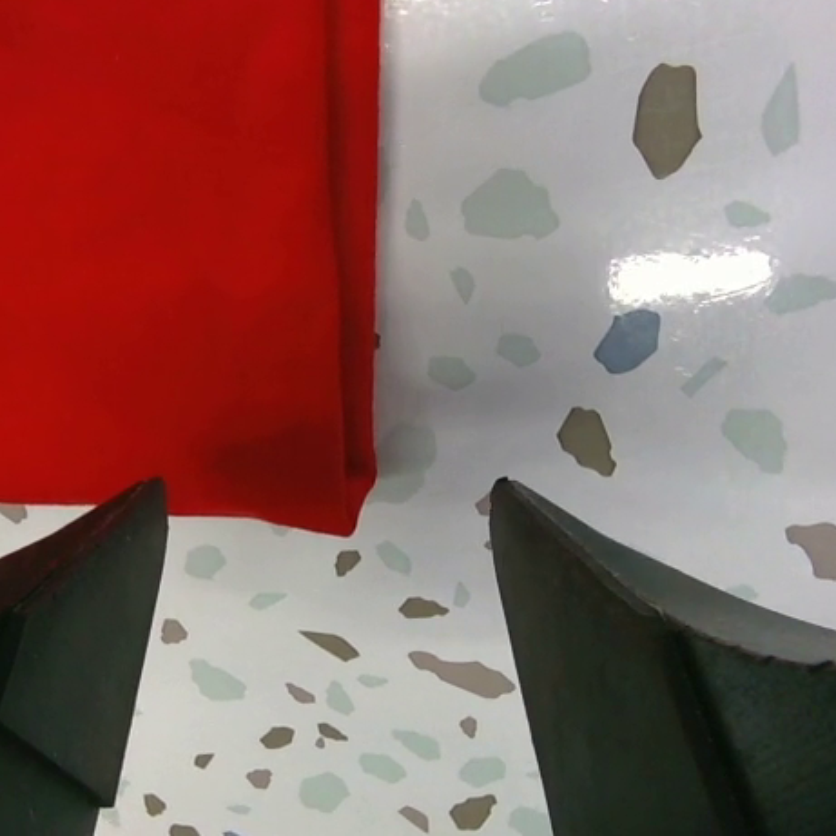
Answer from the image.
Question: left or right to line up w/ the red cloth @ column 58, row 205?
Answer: Confirmed: left.

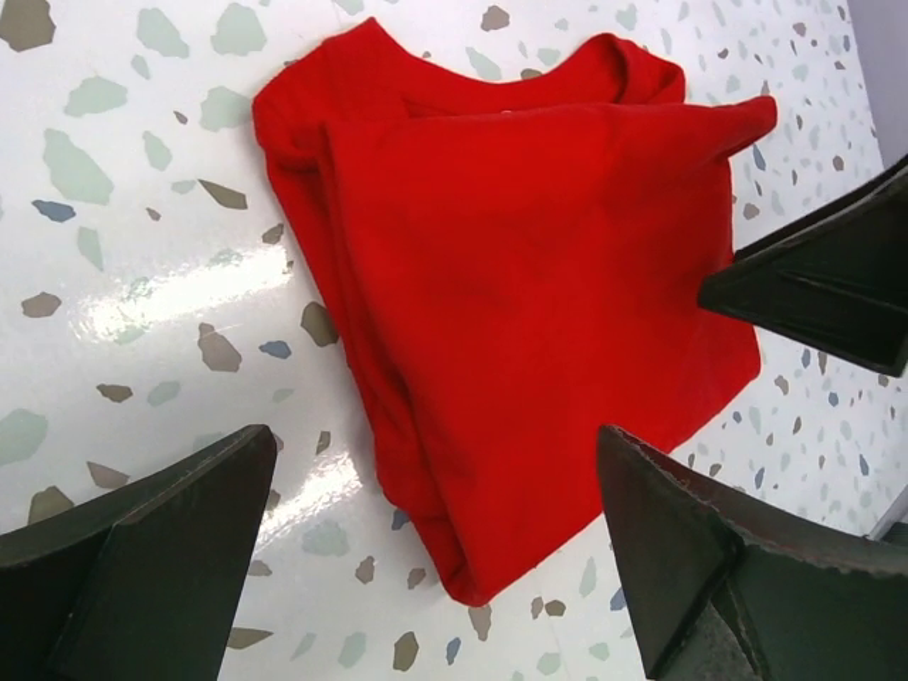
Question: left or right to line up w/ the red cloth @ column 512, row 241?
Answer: Confirmed: right.

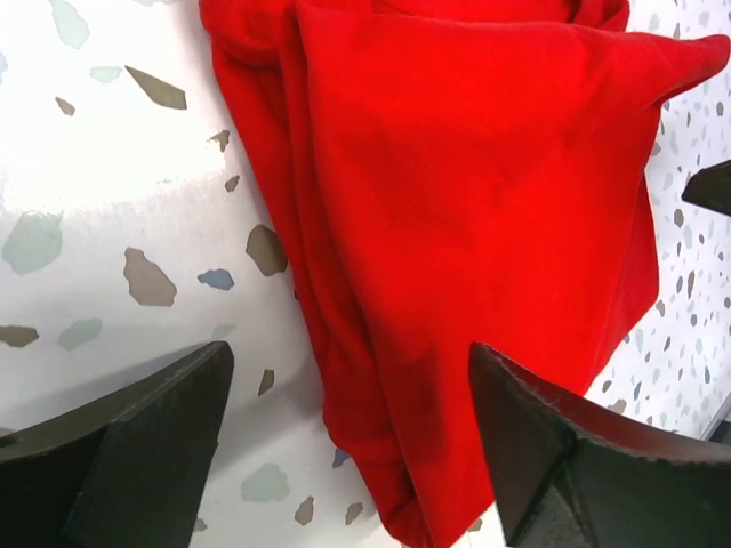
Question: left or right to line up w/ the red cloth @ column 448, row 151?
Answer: Confirmed: right.

